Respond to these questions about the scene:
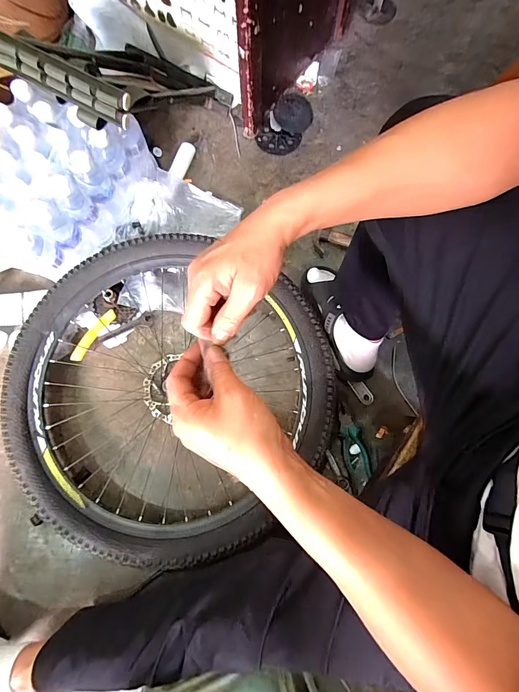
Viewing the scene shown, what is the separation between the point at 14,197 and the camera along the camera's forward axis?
2.206ft

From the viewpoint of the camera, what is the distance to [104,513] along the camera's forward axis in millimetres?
685

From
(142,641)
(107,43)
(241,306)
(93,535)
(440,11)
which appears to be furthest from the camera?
(440,11)

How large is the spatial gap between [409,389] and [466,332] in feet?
1.40

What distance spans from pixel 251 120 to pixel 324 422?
29.19 inches

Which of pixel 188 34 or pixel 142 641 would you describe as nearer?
pixel 142 641

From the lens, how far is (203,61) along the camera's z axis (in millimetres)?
859

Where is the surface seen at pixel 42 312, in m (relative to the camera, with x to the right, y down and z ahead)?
(-0.440, -0.069, 0.732)

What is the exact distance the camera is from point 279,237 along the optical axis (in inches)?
12.32

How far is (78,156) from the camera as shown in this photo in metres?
0.66

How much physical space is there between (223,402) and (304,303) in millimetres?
496

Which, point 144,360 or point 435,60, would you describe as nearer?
point 144,360

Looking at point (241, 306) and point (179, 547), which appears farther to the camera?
point (179, 547)

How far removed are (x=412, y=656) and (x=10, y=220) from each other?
0.87 meters

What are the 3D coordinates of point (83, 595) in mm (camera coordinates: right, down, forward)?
(-348, 495, 722)

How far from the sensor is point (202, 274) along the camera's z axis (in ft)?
1.01

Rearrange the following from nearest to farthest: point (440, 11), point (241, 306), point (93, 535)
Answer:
1. point (241, 306)
2. point (93, 535)
3. point (440, 11)

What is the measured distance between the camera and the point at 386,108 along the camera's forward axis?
3.163 ft

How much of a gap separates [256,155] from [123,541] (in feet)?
3.00

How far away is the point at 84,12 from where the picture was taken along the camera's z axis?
0.87 metres

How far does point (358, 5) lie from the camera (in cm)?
99.9

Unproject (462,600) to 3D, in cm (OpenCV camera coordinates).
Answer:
(15.0, 18.8, 26.0)

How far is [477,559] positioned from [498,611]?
0.152ft
